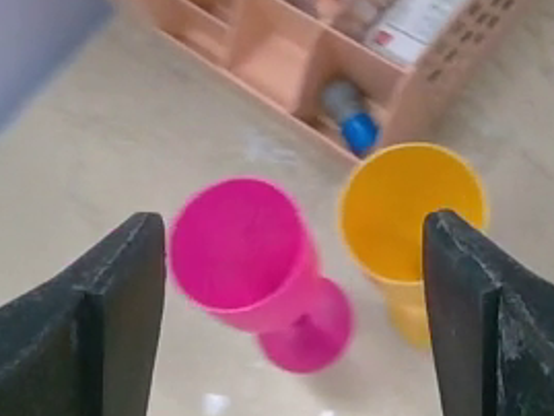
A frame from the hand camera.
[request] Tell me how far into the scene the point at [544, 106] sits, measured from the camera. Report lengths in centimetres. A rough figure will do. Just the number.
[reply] 63
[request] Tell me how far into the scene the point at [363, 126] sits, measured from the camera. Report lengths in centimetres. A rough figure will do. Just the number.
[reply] 63
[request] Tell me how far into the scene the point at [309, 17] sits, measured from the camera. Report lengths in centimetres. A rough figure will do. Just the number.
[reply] 61
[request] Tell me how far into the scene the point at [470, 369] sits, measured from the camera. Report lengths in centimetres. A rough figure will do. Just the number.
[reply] 11
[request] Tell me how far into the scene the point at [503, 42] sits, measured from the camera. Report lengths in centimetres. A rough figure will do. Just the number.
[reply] 66
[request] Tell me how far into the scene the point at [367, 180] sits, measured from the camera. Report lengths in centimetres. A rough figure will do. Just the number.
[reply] 47
